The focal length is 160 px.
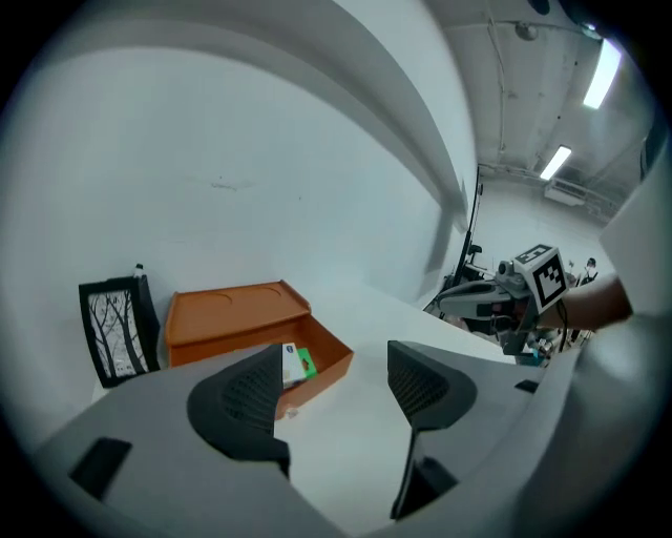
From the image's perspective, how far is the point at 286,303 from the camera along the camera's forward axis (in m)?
0.343

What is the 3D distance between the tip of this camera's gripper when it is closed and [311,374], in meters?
0.205

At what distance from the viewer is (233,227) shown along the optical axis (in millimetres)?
327

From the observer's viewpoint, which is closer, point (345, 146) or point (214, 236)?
point (214, 236)

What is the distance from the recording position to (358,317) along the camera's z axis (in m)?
0.465

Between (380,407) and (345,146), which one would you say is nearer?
(380,407)

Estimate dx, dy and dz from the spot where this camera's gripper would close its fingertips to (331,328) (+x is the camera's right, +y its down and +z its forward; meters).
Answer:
(-0.024, 0.104, 0.291)

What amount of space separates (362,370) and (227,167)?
52.4cm

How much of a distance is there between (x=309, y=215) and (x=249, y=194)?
18.1 cm

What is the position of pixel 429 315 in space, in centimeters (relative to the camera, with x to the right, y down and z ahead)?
(33.3, 17.0, 51.0)

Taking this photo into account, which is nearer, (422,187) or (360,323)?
(360,323)

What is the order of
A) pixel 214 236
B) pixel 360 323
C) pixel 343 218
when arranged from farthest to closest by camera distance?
pixel 343 218
pixel 360 323
pixel 214 236

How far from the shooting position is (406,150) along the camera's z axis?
732mm

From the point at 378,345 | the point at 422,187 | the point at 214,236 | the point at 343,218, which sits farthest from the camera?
the point at 422,187

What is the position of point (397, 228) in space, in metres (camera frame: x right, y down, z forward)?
(0.349, -0.233, 0.872)

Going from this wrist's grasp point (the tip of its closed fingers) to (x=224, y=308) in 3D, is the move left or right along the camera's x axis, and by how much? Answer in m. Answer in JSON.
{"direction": "left", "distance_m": 0.235}

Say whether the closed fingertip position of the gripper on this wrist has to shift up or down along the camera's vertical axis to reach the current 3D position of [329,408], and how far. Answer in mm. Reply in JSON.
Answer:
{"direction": "down", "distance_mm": 172}

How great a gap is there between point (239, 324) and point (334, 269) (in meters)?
0.402

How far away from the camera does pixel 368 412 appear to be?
0.205 metres

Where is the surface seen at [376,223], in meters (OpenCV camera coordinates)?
(0.183, -0.212, 0.712)

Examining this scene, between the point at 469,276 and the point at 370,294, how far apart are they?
3.123 m

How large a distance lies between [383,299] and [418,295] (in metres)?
1.329

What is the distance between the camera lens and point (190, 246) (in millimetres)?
270

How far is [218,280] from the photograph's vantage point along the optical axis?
33.0 centimetres

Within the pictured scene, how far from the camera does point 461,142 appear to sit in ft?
3.389

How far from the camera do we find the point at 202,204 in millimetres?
264

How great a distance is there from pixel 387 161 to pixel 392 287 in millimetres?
767
